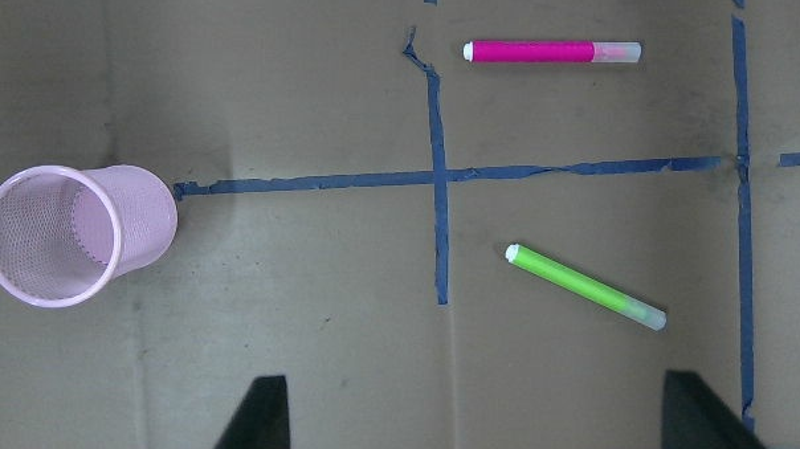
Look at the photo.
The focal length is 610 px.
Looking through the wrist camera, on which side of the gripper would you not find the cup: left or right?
right
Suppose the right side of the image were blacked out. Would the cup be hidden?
no
